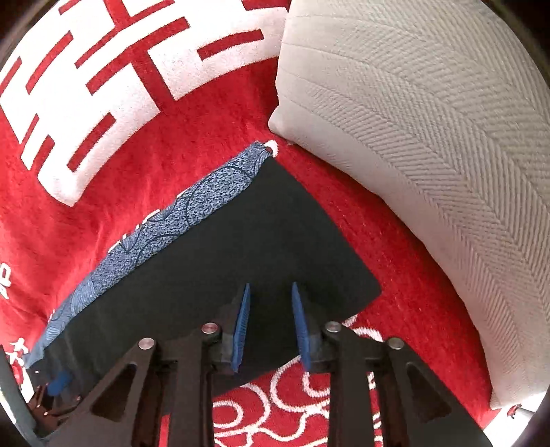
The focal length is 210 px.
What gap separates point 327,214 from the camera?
0.460 feet

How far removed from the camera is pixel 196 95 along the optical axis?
0.590ft

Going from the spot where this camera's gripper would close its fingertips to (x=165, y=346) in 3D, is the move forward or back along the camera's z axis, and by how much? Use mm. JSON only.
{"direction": "back", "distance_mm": 61}

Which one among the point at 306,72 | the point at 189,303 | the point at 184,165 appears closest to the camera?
the point at 306,72

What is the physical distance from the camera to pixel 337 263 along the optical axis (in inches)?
4.91

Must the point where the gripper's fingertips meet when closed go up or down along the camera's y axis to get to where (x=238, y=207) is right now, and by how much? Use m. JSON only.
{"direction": "up", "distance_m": 0.055}

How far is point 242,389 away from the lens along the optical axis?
11.5 centimetres

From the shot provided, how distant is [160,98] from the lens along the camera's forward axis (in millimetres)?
163

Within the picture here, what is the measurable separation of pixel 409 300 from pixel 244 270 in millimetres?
115

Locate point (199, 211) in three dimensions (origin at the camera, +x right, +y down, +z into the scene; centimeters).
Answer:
(-5.5, -1.7, 15.9)

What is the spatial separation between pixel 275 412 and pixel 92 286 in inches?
8.33

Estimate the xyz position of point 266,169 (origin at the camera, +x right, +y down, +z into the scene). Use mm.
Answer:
(-2, -50, 160)

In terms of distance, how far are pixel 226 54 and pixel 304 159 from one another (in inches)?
5.60

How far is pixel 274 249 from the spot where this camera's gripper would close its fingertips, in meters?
0.027

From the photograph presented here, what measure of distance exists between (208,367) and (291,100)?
17.6 centimetres

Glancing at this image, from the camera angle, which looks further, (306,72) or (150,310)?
(150,310)

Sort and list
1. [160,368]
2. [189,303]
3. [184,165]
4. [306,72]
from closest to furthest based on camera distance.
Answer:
[160,368] → [306,72] → [189,303] → [184,165]

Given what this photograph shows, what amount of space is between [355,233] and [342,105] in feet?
0.282

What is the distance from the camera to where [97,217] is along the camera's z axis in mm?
218

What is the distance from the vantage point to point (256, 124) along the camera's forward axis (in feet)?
0.714

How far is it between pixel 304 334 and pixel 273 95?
233mm

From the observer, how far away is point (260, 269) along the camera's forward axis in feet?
0.441

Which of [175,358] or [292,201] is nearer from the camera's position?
[175,358]

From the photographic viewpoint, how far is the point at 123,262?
0.525 feet

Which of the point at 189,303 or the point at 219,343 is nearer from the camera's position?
the point at 219,343

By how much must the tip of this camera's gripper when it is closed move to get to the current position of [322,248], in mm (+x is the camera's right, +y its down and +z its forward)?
(34, -26, 2)

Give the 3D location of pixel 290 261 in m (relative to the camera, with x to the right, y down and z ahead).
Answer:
(0.014, 0.018, 0.132)
